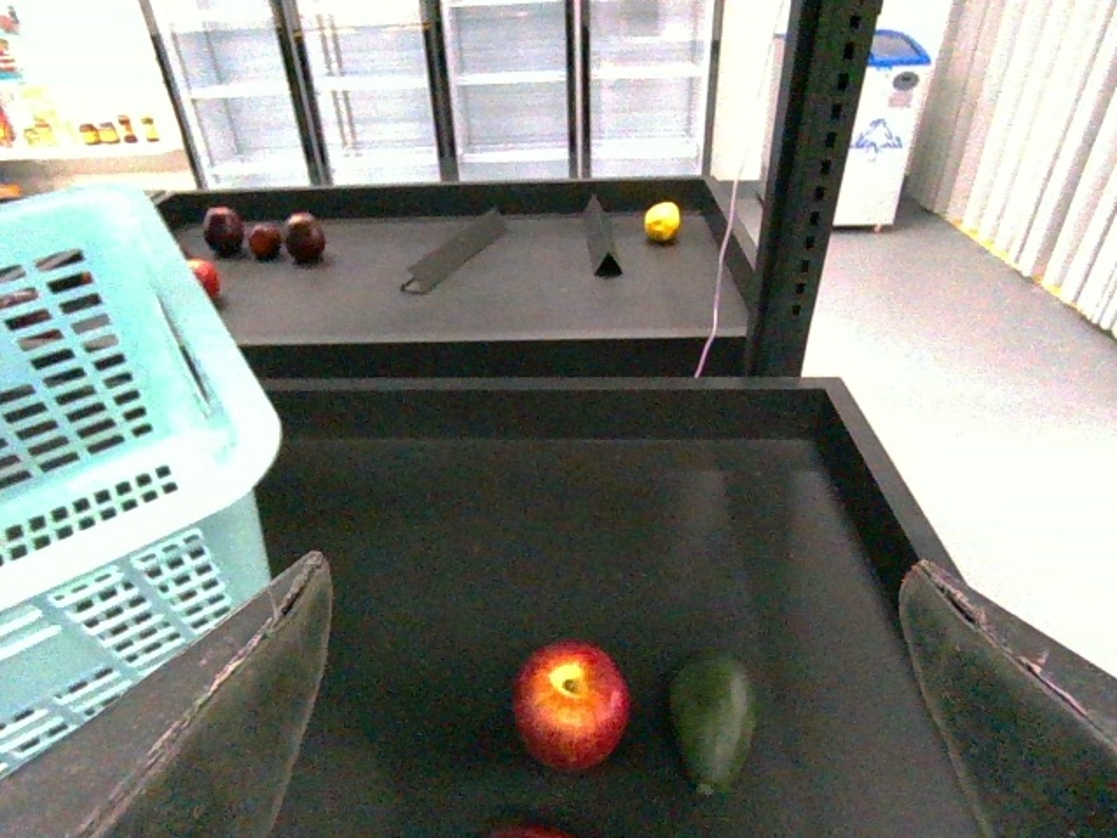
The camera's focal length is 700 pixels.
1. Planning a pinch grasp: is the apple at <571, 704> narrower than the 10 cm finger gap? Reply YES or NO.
YES
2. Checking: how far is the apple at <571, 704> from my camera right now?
The apple at <571, 704> sits about 45.5 cm away.
